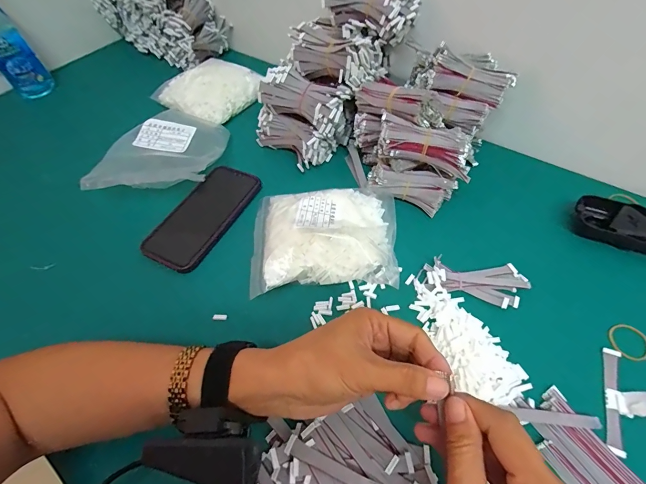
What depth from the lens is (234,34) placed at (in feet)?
2.26

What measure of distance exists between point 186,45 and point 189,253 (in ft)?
1.46

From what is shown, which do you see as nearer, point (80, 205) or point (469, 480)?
point (469, 480)

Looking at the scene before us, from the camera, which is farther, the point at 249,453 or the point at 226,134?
the point at 226,134

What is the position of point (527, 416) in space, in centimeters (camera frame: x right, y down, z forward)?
(16.9, 14.4, 28.0)

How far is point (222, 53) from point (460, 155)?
0.57 meters

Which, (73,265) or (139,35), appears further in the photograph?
(73,265)

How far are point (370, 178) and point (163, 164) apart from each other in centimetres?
25.8

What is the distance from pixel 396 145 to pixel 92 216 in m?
0.80

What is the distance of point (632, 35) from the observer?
1.215 feet

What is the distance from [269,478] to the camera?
25.7cm

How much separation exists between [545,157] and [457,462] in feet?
1.35

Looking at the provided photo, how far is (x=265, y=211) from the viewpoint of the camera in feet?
1.39

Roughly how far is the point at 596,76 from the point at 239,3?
61.6 cm

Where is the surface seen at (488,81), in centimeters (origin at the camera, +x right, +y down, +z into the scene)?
(19.2, -18.6, 39.2)

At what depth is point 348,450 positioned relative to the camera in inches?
10.27

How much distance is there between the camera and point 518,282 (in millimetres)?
353

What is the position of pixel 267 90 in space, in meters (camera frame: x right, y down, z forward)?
(-0.071, -0.195, 0.436)

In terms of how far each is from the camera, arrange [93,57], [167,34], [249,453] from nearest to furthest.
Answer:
[249,453] < [167,34] < [93,57]

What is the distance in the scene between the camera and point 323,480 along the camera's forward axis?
24.7cm

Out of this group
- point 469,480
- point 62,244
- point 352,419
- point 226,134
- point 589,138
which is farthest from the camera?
point 62,244

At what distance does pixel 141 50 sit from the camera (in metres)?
0.73

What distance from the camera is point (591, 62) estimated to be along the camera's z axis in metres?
0.39
